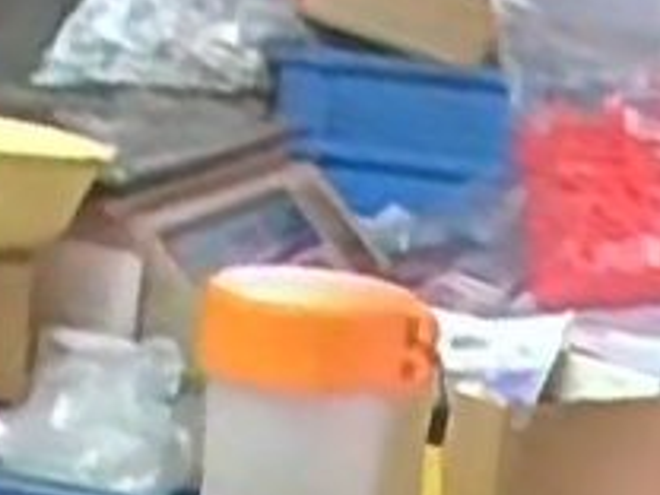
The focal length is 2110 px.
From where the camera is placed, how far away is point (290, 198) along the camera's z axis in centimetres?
138.4

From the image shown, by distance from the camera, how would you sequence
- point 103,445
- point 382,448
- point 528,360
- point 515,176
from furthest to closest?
point 515,176 → point 528,360 → point 103,445 → point 382,448

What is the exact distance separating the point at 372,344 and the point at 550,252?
0.68 metres

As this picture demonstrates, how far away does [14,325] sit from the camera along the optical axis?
1.01m

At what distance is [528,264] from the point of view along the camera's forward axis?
1.34 m

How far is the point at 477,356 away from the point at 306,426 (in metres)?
0.25

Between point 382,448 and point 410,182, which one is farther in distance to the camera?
point 410,182

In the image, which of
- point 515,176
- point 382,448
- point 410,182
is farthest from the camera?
point 410,182

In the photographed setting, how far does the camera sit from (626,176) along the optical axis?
4.341 feet

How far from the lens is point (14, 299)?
1.01 meters

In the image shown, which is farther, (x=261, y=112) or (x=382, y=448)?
(x=261, y=112)

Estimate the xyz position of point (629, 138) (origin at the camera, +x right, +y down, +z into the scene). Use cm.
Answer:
(19.0, -6.9, 133.9)

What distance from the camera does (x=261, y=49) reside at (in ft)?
5.33

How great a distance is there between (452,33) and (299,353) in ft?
3.19

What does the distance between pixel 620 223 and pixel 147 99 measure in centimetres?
45.4

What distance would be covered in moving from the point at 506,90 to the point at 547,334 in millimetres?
625

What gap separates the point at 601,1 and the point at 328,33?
0.22 metres

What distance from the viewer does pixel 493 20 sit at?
158.4 cm

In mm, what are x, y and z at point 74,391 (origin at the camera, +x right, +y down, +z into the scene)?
(-102, 58, 843)

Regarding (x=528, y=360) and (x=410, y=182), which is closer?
(x=528, y=360)

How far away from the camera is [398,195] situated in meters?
1.56

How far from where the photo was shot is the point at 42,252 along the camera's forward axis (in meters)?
1.04

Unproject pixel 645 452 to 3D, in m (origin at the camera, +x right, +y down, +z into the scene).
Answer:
(0.125, 0.081, 0.838)
